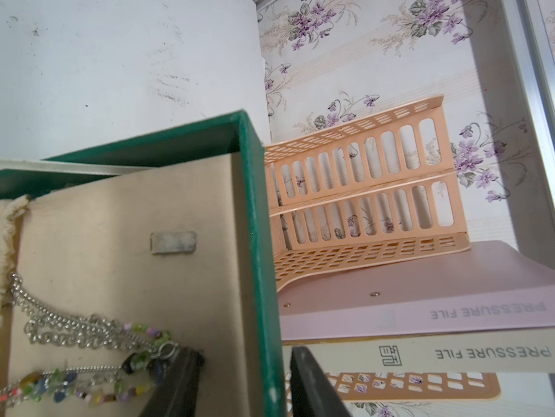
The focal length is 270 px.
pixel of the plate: no plate in this image
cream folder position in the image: <472, 353>
